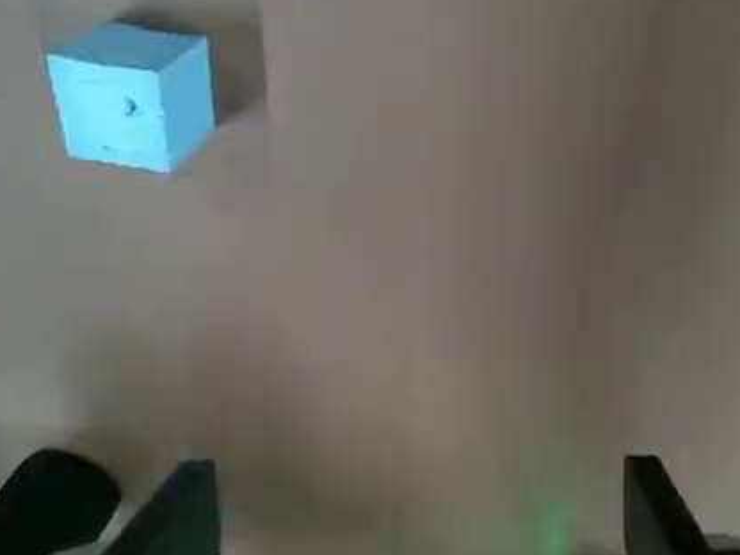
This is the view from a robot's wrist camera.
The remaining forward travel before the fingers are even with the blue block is 21.4 cm.
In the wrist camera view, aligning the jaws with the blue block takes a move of 16.5 cm left and 9.9 cm up.
